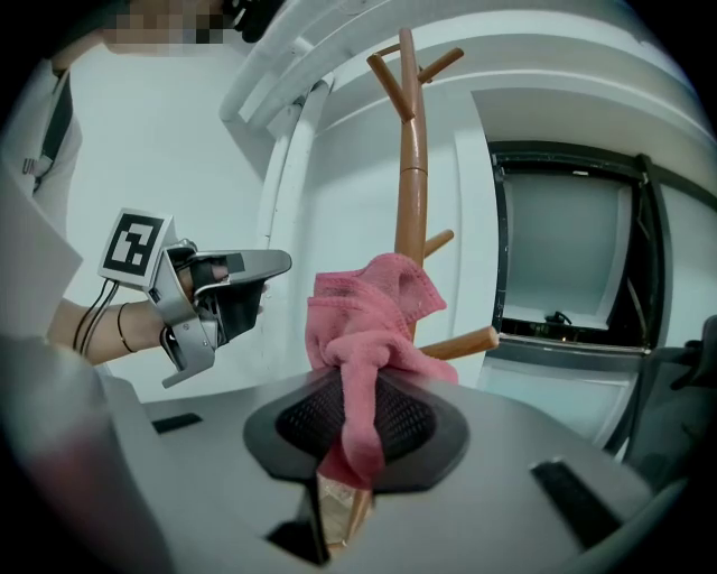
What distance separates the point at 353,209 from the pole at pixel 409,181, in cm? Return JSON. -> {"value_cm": 50.0}
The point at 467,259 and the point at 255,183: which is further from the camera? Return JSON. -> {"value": "point at 255,183"}
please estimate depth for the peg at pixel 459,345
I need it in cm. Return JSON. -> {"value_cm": 11.6}
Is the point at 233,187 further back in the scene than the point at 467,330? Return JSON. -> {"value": true}
